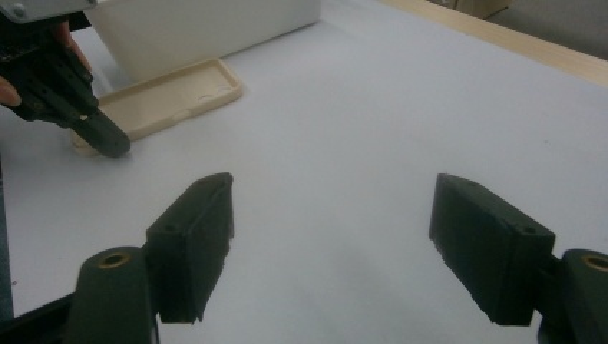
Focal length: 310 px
Depth-wise, which is further back, the spot at x=280, y=22 or the spot at x=144, y=115?
Answer: the spot at x=280, y=22
Depth-wise, which is further back, the case located at x=169, y=92 or the spot at x=386, y=151?
Answer: the case located at x=169, y=92
Depth-wise, which is further back, the spot at x=251, y=162 or the spot at x=177, y=291?
Answer: the spot at x=251, y=162
Depth-wise, which is further back, the spot at x=450, y=171 or the spot at x=191, y=285?
Answer: the spot at x=450, y=171
